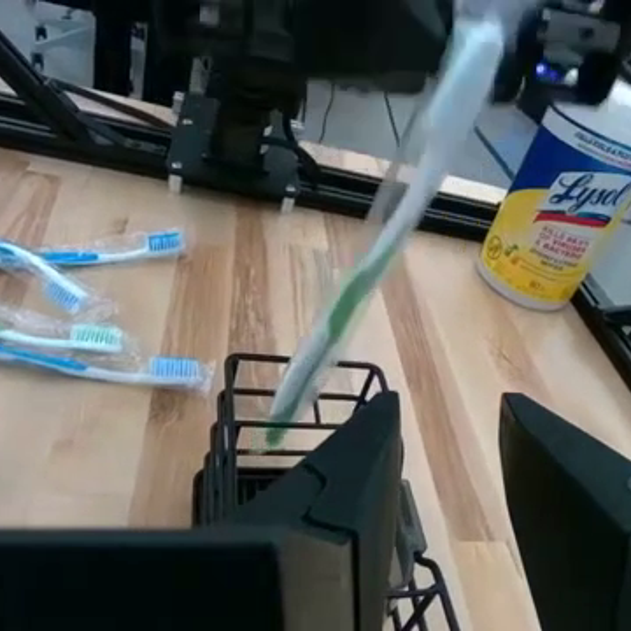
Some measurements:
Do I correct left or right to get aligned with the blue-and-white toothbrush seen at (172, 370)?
left
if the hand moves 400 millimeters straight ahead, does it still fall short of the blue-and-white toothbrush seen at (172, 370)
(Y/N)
N
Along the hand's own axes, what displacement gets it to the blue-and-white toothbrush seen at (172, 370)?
left: 152 millimeters, down: 101 millimeters, forward: 226 millimeters
